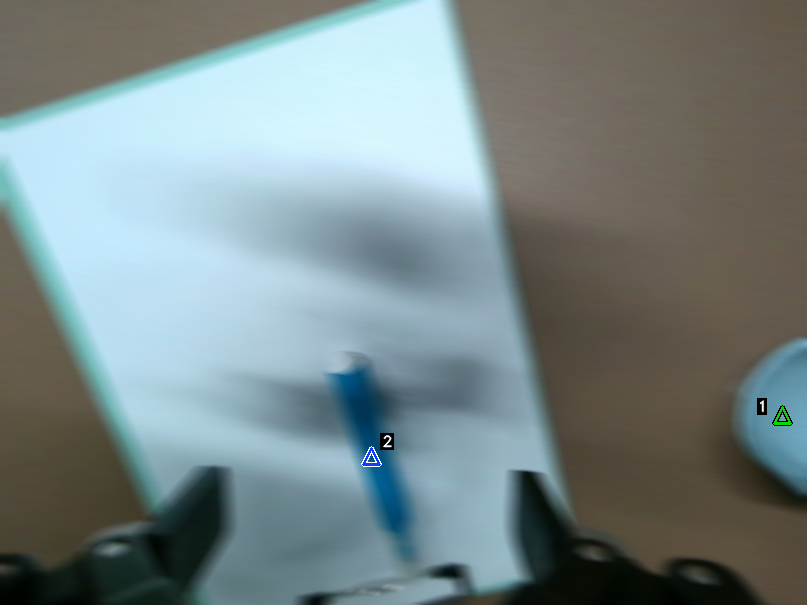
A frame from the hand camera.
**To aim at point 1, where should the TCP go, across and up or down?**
Right: 18.4 centimeters, up: 0.2 centimeters

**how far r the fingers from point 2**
8.4 centimeters

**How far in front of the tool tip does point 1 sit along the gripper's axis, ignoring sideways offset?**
5.8 centimeters

